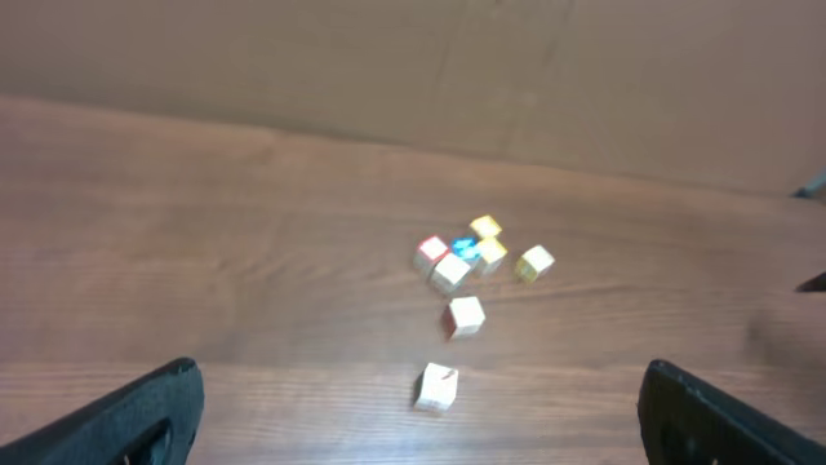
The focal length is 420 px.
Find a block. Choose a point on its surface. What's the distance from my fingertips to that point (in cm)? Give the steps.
Where the fingertips would meet: at (411, 382), depth ≈ 9.5 cm
Block: at (440, 376), depth ≈ 39.7 cm
Forward = object depth - fingertip depth = 39.7 - 9.5 = 30.2 cm
Right of the fingertips ≈ 2.5 cm
Down from the fingertips ≈ 10.1 cm
Distance = sqrt(forward^2 + right^2 + down^2) = sqrt(30.2^2 + 2.5^2 + 10.1^2) = 31.9 cm
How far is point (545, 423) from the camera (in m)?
0.421
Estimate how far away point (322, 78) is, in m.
0.582
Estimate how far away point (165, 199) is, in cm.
49.1
